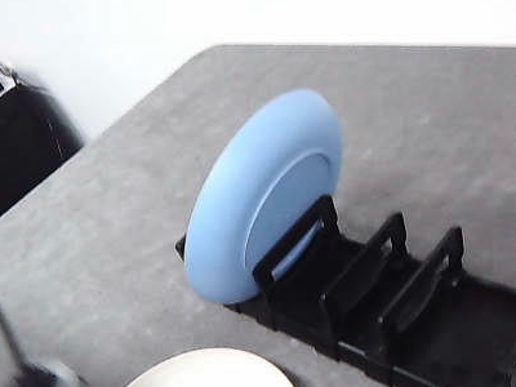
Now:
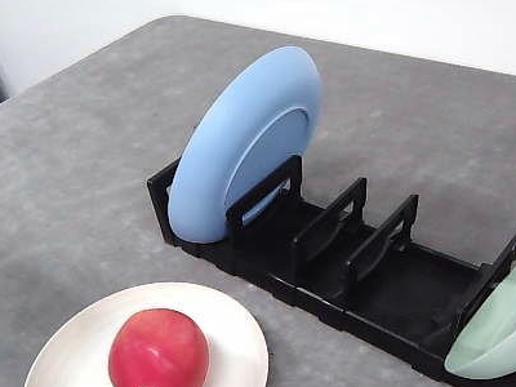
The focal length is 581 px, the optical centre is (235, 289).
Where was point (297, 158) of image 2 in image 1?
[326, 198]
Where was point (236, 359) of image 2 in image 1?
out of view
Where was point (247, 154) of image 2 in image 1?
[258, 214]
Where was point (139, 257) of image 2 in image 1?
[183, 318]
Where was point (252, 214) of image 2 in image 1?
[285, 265]
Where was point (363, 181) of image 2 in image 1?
[398, 216]
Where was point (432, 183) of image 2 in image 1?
[491, 195]
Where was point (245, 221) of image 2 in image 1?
[277, 274]
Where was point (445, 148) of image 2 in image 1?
[505, 150]
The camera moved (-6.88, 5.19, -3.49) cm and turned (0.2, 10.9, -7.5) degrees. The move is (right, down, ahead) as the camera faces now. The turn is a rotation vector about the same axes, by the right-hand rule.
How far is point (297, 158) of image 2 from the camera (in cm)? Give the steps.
In image 1: (326, 198)
Lens distortion: small
Corrected for the turn = (326, 198) rotated by (-0.2, -10.9, 7.5) degrees = (226, 207)
Shift in x = 226 - 297 = -71 px
Pixels from centre = 226 - 235 = -9 px
Depth = (focal length * move right - pixels from centre * move ahead) / shift = (581 * (-6.88) - (-9) * (-3.49)) / (-71) = (-3997.28 - 31.41) / (-71) = -4028.69 / (-71) = 56.7 cm
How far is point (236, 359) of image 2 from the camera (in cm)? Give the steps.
In image 1: out of view, so can't triangulate
Estimated depth ≈ 49.0 cm
